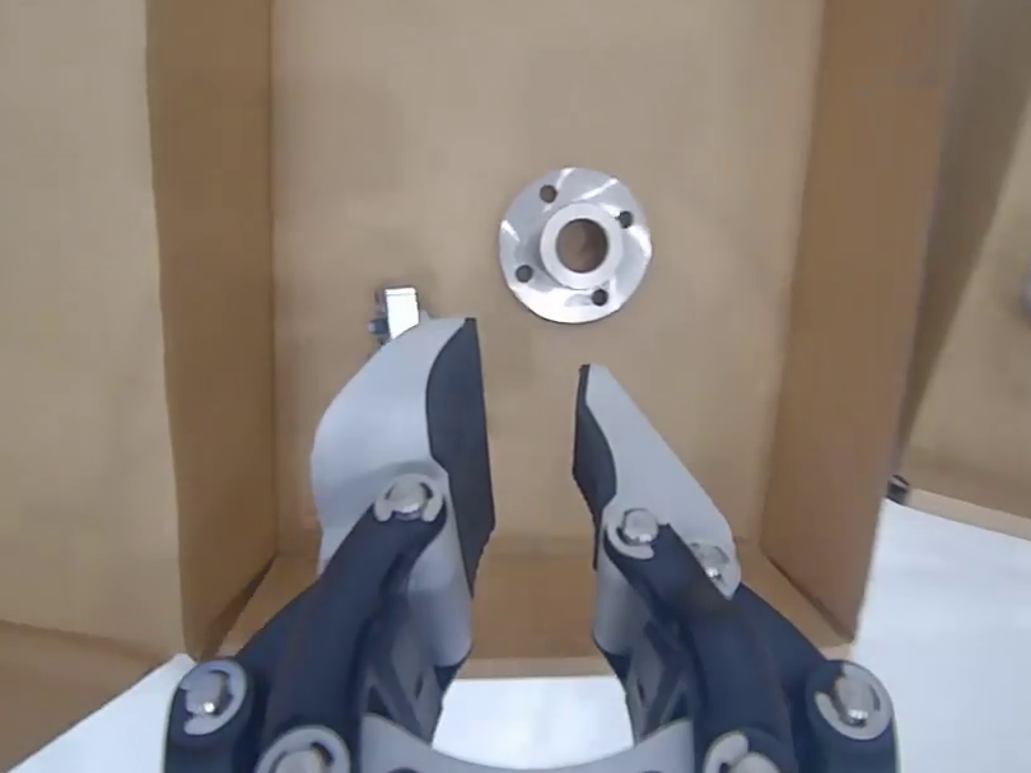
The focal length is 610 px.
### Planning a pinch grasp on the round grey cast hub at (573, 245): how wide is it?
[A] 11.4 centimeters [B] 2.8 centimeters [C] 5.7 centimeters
[C]

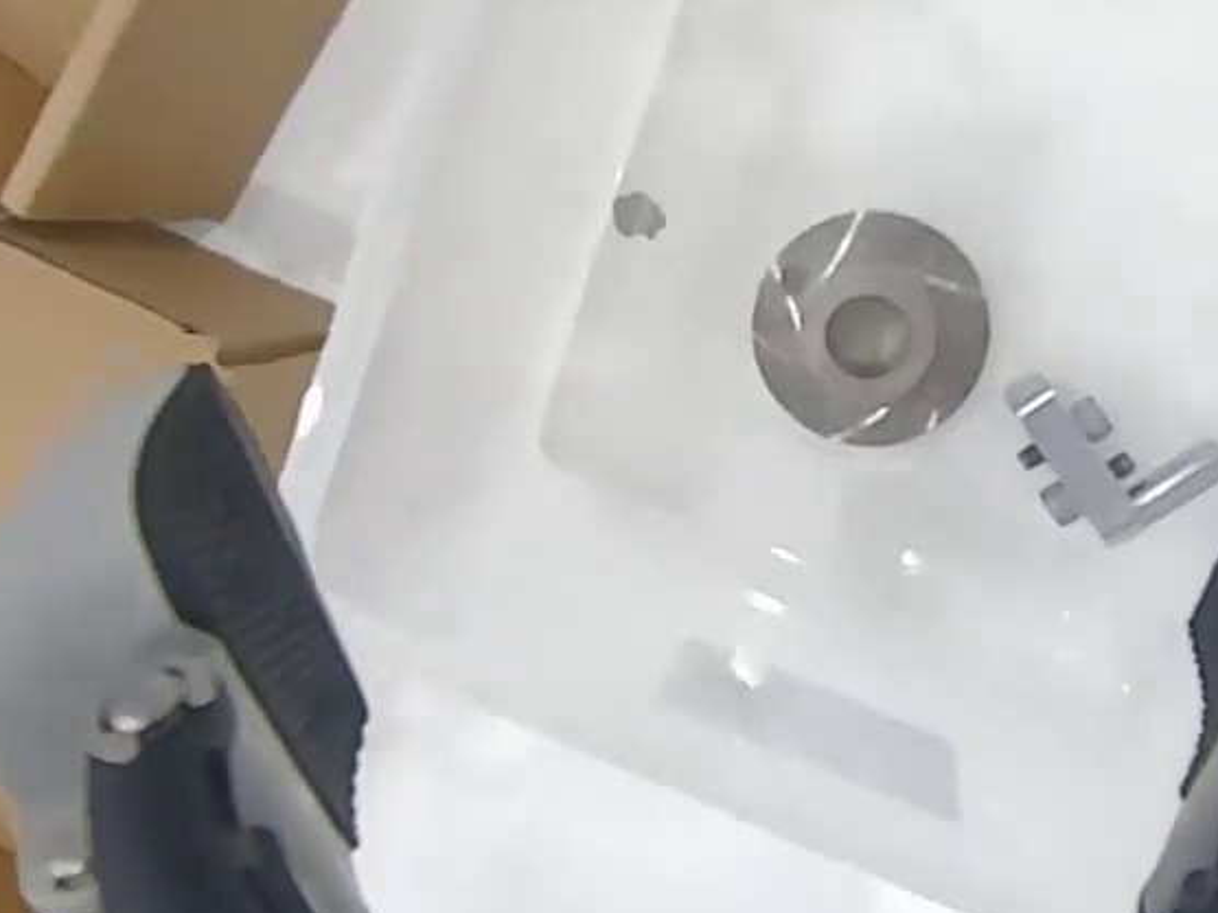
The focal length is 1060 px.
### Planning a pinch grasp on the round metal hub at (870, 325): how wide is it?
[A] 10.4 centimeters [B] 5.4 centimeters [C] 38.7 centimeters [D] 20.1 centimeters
[B]

